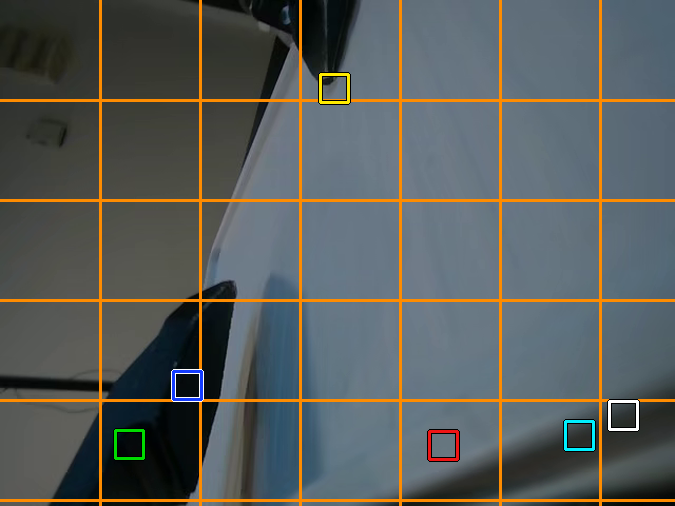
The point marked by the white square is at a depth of 6 cm.
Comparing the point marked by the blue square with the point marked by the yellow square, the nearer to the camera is the point marked by the blue square.
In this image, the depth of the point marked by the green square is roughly 7 cm.
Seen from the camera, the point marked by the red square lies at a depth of 8 cm.
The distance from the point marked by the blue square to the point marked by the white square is 7 cm.
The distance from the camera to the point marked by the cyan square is 6 cm.
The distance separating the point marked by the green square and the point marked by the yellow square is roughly 12 cm.
